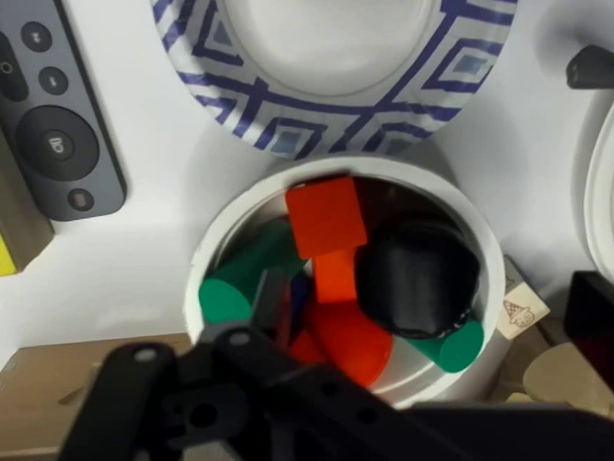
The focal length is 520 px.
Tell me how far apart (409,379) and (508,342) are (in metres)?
0.09

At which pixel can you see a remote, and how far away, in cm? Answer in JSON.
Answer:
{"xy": [39, 93], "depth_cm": 25.0}

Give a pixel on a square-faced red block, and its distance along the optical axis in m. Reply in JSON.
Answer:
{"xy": [326, 217], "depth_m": 0.216}

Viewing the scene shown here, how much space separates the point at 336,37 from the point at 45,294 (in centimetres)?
22.0

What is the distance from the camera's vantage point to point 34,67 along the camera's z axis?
244 millimetres

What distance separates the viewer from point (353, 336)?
0.27m

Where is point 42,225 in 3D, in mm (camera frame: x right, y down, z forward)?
(-138, -2, 278)

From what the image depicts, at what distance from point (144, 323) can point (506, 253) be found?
224 mm

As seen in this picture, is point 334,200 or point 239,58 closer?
point 334,200

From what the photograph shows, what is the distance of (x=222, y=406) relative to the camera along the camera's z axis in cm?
11.6

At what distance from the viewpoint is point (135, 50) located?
24.8 centimetres

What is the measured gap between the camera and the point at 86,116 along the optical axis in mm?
256

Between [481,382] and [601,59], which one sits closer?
[601,59]

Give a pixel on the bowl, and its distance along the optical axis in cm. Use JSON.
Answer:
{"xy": [212, 238], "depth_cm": 23.2}

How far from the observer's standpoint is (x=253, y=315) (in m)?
0.13

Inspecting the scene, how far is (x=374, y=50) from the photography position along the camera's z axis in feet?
0.82

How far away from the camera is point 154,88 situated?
256 mm

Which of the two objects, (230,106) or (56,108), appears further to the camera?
(56,108)

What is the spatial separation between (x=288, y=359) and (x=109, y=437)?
3.5 cm

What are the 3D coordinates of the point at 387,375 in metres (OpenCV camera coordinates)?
(0.047, 0.085, 0.301)
